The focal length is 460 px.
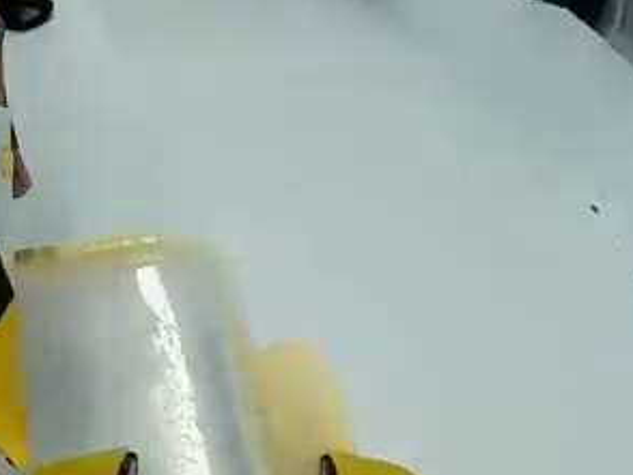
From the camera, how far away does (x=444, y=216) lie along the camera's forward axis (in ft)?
1.069

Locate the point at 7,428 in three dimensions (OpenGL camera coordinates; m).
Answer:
(-0.079, -0.053, -0.092)

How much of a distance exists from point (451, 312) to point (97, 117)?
0.293 meters

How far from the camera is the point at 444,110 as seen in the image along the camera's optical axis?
414 mm

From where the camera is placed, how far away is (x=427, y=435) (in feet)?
0.739

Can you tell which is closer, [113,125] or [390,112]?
[113,125]

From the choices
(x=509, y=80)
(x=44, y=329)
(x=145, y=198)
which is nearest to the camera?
(x=44, y=329)

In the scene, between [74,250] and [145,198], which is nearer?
[74,250]

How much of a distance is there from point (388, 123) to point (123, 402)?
0.299 m

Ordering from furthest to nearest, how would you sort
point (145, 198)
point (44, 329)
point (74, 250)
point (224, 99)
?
point (224, 99) > point (145, 198) > point (74, 250) > point (44, 329)

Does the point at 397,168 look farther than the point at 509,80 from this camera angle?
No

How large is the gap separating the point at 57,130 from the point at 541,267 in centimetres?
38.5

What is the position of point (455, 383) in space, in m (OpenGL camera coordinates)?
(0.084, -0.083, -0.247)

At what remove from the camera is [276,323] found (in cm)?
24.6

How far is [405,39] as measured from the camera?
0.495 metres

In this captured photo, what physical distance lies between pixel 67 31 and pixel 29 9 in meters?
0.066

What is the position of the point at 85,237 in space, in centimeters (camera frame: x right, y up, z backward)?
(-13.9, 0.0, -24.9)

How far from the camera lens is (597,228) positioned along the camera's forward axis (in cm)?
36.7

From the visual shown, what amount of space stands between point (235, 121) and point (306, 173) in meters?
0.073

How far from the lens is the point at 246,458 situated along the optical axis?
0.650 feet

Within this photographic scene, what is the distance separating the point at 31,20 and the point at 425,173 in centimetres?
43.2

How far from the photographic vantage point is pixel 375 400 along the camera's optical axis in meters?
0.231

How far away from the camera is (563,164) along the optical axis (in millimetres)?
414
